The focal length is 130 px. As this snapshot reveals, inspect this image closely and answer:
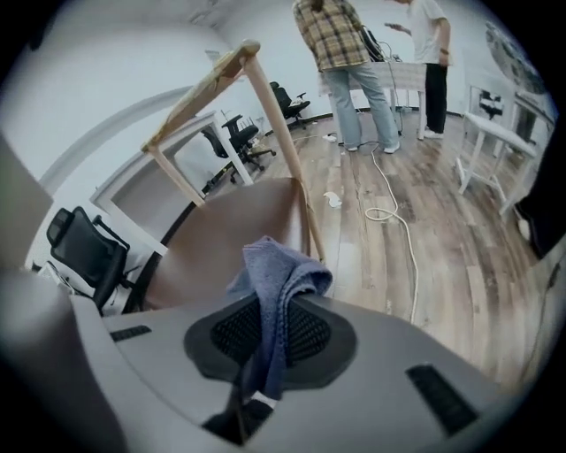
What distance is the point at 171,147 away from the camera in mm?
617

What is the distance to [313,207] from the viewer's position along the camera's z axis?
78.4 cm

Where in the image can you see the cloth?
(281, 270)

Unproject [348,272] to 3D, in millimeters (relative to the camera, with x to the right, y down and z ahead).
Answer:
(290, 182, 482)

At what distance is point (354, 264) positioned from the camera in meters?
0.492

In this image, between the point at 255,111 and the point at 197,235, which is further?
the point at 255,111

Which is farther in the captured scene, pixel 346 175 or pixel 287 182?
pixel 346 175

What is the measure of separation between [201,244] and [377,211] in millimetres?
756

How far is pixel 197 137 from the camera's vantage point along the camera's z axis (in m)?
1.562

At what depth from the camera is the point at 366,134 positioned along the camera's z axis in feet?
3.880

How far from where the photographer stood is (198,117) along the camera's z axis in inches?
27.04

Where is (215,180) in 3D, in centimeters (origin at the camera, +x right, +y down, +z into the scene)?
(-93.0, -69.7, 188.9)

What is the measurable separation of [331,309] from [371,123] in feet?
7.921

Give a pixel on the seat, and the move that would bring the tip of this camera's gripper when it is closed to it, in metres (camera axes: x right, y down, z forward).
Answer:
[225,243], offset (-0.078, -0.024, 0.110)

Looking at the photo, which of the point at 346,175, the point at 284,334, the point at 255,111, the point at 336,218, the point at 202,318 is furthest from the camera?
the point at 255,111

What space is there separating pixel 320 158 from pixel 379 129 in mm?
580

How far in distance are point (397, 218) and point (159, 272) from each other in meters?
0.927

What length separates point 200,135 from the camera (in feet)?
5.224

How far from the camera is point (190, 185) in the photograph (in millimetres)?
1585
